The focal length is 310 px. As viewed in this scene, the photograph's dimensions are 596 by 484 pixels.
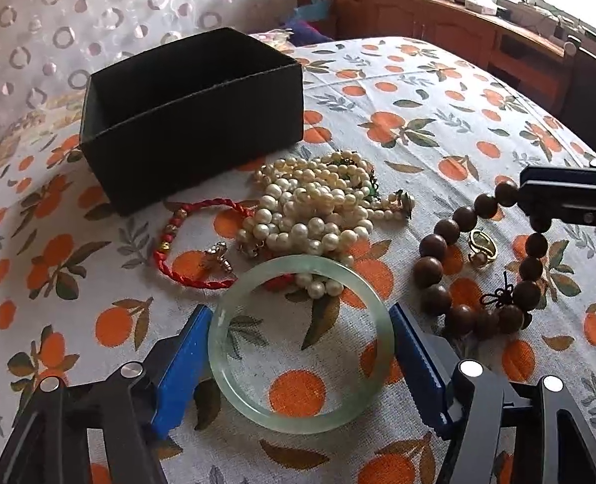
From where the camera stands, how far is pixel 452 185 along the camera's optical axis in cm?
17.0

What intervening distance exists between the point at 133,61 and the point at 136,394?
240 millimetres

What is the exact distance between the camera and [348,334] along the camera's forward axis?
121mm

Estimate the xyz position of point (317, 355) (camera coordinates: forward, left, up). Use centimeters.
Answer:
(11.6, -0.8, -4.5)

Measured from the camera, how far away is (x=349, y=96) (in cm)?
23.4

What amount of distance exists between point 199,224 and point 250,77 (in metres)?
0.08

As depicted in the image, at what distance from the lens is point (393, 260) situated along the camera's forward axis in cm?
14.1

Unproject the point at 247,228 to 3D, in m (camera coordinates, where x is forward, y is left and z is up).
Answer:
(0.145, 0.024, 0.006)

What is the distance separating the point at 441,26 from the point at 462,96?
3.935 ft

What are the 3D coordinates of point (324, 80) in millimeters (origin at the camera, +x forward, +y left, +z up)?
(253, -24, 147)

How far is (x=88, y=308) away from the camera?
12.7 cm

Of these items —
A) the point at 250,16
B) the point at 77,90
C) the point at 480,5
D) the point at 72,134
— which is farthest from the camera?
the point at 250,16

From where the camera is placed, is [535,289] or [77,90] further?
[77,90]

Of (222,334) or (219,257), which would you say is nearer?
(222,334)

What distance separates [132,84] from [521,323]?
0.30 m

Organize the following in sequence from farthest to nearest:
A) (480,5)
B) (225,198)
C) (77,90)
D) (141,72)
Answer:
1. (77,90)
2. (480,5)
3. (141,72)
4. (225,198)

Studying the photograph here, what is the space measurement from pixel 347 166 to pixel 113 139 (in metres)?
0.12

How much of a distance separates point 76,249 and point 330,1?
1.98 meters

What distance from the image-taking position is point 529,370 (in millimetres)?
102

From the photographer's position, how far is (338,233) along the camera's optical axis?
5.32 inches

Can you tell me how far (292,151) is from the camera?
0.19m

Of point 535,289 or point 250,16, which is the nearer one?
point 535,289

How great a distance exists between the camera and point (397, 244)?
5.75 inches
